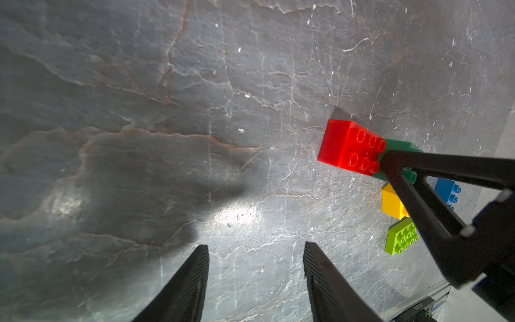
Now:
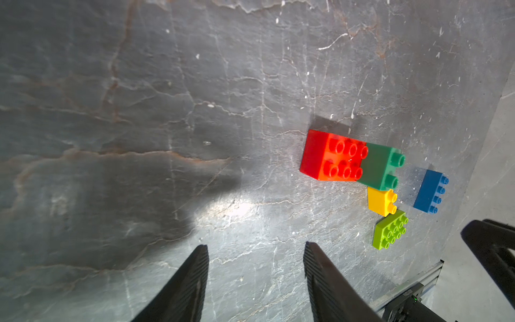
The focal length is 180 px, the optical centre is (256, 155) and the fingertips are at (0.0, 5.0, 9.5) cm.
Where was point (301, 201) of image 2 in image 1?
[321, 197]
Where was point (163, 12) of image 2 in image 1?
[214, 8]
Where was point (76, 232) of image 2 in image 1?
[124, 205]
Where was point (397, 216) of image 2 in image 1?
[410, 221]
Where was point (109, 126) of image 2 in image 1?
[161, 107]
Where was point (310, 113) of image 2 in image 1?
[333, 111]
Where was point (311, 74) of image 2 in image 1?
[335, 74]
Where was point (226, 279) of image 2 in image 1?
[248, 268]
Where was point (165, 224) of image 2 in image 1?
[200, 206]
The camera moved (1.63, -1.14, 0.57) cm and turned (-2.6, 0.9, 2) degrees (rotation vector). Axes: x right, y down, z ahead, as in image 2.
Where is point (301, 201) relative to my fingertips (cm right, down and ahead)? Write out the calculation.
In image 1: (321, 197)
Lens distortion: small
With the camera's turn undone = (321, 197) rotated by (2.6, -0.9, -2) degrees = (319, 186)
Parallax in x = 319 - 301 = 18 px
Pixels from centre = 319 - 256 = 63 px
Depth = (focal length * move right - pixels from centre * move ahead) / parallax = (180 * 1.63 - 63 * 0.57) / 18 = (293.4 - 35.91) / 18 = 257.49 / 18 = 14.3 cm
Right of the camera: about 3.6 cm
Down from the camera: about 3.4 cm
Offset = (right, down, depth) - fingertips = (3.6, 3.4, 14.3) - (0.0, 5.0, 9.5) = (3.6, -1.6, 4.8) cm
Between the fingers? no
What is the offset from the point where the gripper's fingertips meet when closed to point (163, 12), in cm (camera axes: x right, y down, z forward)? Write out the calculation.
In image 1: (214, 8)
Lens distortion: small
With the camera's turn undone = (214, 8) rotated by (2.6, -0.9, -2) degrees = (204, -5)
Parallax in x = 204 - 163 = 41 px
Pixels from centre = 204 - 256 = -52 px
Depth = (focal length * move right - pixels from centre * move ahead) / parallax = (180 * 1.63 - (-52) * 0.57) / 41 = (293.4 - (-29.64)) / 41 = 323.04 / 41 = 7.9 cm
Right of the camera: about -4.1 cm
Down from the camera: about -5.9 cm
Offset = (right, down, depth) - fingertips = (-4.1, -5.9, 7.9) - (0.0, 5.0, 9.5) = (-4.1, -10.9, -1.6) cm
Between the fingers? no
